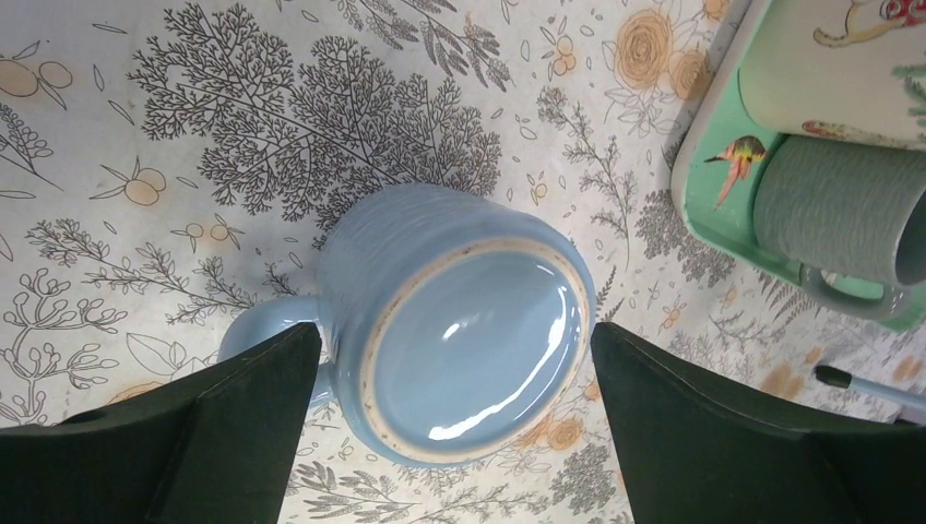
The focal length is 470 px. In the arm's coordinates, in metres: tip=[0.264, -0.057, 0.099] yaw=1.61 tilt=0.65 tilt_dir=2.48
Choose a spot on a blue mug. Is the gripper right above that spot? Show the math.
Blue mug: at (451, 306)
Going straight down, the gripper lands at: (449, 317)
Offset right in the picture ≈ 0.001 m
Offset up in the picture ≈ 0.004 m
Picture right, in the arm's axes = (cos(yaw), sin(yaw)) = (cos(1.61), sin(1.61)) = (-0.039, 0.999)
Picture up, in the arm's axes = (-sin(yaw), cos(yaw)) = (-0.999, -0.039)
Move = offset right × picture right + offset up × picture up = 0.001 × (-0.039, 0.999) + 0.004 × (-0.999, -0.039) = (-0.004, 0.001) m
Target = tip + move = (0.264, -0.057) + (-0.004, 0.001) = (0.260, -0.056) m
Distance to move = √((-0.004)² + 0.001²) = 0.004 m
Lined up (within 0.02 m)? 0.004 < 0.02, so yes
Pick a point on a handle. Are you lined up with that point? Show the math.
Handle: at (882, 308)
Going straight down, the gripper lands at: (449, 317)
Offset right in the picture ≈ 0.324 m
Offset up in the picture ≈ -0.072 m
Picture right, in the arm's axes = (cos(yaw), sin(yaw)) = (cos(1.61), sin(1.61)) = (-0.039, 0.999)
Picture up, in the arm's axes = (-sin(yaw), cos(yaw)) = (-0.999, -0.039)
Move = offset right × picture right + offset up × picture up = 0.324 × (-0.039, 0.999) + (-0.072) × (-0.999, -0.039) = (0.059, 0.326) m
Target = tip + move = (0.264, -0.057) + (0.059, 0.326) = (0.323, 0.269) m
Distance to move = √(0.059² + 0.326²) = 0.331 m
Lined up (within 0.02 m)? 0.331 ≥ 0.02, so no
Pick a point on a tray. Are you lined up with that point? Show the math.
Tray: at (719, 226)
Going straight down, the gripper lands at: (449, 317)
Offset right in the picture ≈ 0.238 m
Offset up in the picture ≈ -0.022 m (measured parallel to the ground, though from here the point appears above the landing spot)
Picture right, in the arm's axes = (cos(yaw), sin(yaw)) = (cos(1.61), sin(1.61)) = (-0.039, 0.999)
Picture up, in the arm's axes = (-sin(yaw), cos(yaw)) = (-0.999, -0.039)
Move = offset right × picture right + offset up × picture up = 0.238 × (-0.039, 0.999) + (-0.022) × (-0.999, -0.039) = (0.013, 0.239) m
Target = tip + move = (0.264, -0.057) + (0.013, 0.239) = (0.277, 0.182) m
Distance to move = √(0.013² + 0.239²) = 0.239 m
Lined up (within 0.02 m)? 0.239 ≥ 0.02, so no
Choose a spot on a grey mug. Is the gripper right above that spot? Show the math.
Grey mug: at (840, 201)
Going straight down, the gripper lands at: (449, 317)
Offset right in the picture ≈ 0.267 m
Offset up in the picture ≈ 0.005 m
Picture right, in the arm's axes = (cos(yaw), sin(yaw)) = (cos(1.61), sin(1.61)) = (-0.039, 0.999)
Picture up, in the arm's axes = (-sin(yaw), cos(yaw)) = (-0.999, -0.039)
Move = offset right × picture right + offset up × picture up = 0.267 × (-0.039, 0.999) + 0.005 × (-0.999, -0.039) = (-0.015, 0.267) m
Target = tip + move = (0.264, -0.057) + (-0.015, 0.267) = (0.249, 0.210) m
Distance to move = √((-0.015)² + 0.267²) = 0.267 m
Lined up (within 0.02 m)? 0.267 ≥ 0.02, so no
